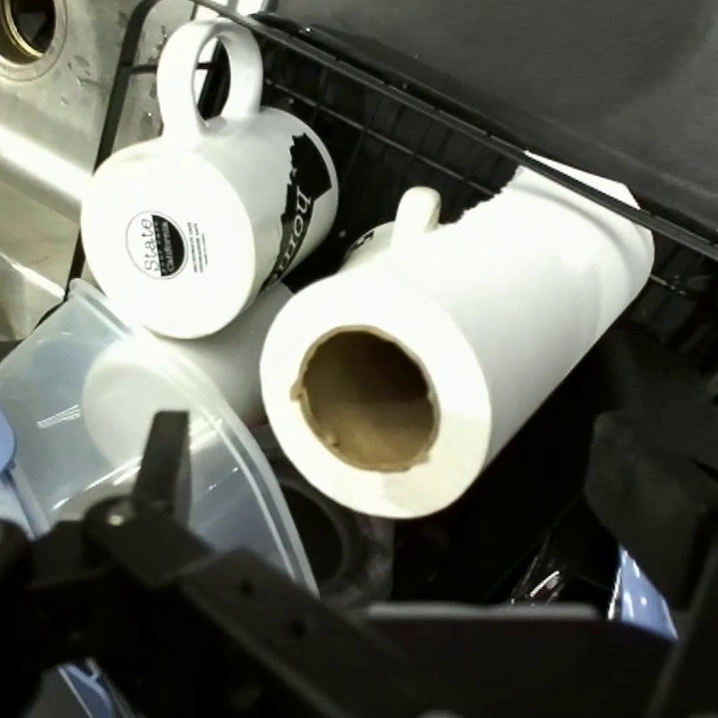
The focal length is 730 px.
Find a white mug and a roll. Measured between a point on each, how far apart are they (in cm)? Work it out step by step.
White mug: at (209, 202), depth: about 29.0 cm
Roll: at (427, 345), depth: about 16.9 cm
Difference in the image plane: about 8.3 cm
Depth difference = 29.0 - 16.9 = 12.1 cm
Straight-line distance = sqrt(difference in the image plane^2 + depth difference^2) = sqrt(8.3^2 + 12.1^2) = 14.7 cm
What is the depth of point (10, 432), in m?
0.265
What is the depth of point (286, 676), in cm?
7.6
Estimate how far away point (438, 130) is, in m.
0.354
